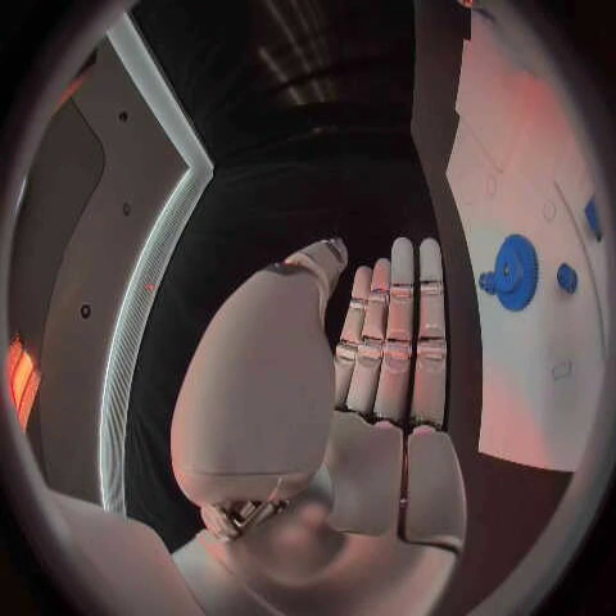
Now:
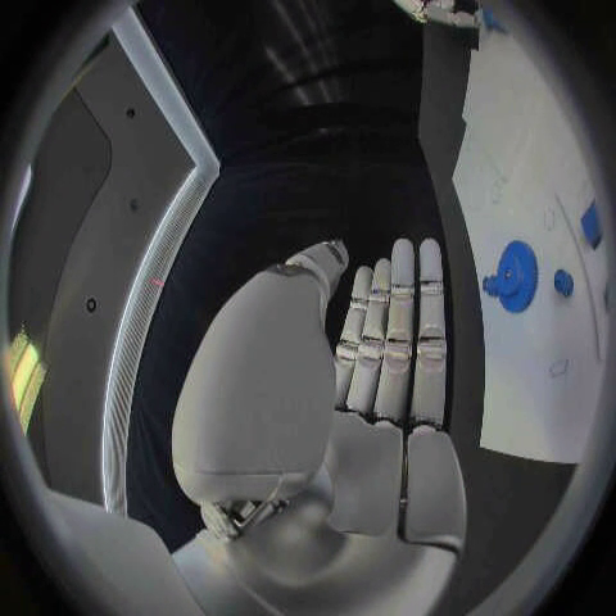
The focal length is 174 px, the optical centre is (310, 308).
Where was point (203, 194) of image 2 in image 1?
[196, 196]
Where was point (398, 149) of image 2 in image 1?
[392, 147]
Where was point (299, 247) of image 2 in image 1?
[297, 246]
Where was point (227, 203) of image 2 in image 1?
[221, 204]
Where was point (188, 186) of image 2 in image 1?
[181, 188]
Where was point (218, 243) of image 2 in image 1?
[212, 245]
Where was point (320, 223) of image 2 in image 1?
[313, 223]
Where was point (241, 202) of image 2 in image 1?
[235, 203]
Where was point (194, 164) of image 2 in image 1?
[187, 167]
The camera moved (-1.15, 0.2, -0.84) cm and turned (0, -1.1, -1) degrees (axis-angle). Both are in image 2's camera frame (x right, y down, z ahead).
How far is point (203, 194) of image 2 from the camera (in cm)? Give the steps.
In image 1: (196, 196)
Lens distortion: too large to triangulate
Depth by eye ≈ 128.9 cm
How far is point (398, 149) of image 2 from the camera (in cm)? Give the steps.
In image 1: (392, 147)
Lens distortion: too large to triangulate
Depth by eye ≈ 79.2 cm
